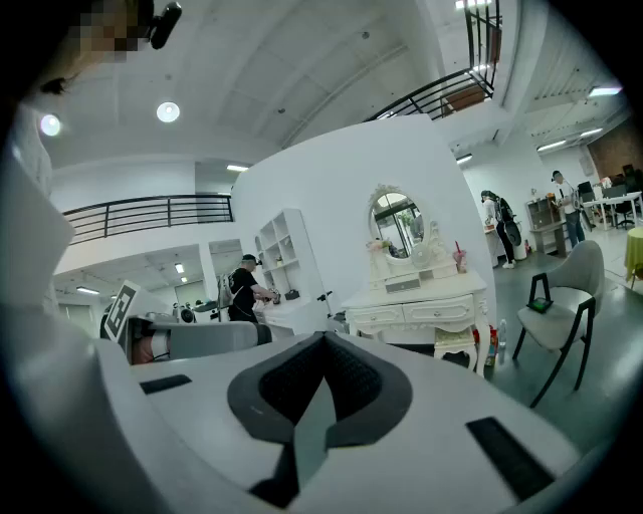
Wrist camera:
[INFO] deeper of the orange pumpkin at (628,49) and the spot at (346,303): Not visible
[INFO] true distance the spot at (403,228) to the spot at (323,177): 3 feet
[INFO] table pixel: (423,300)
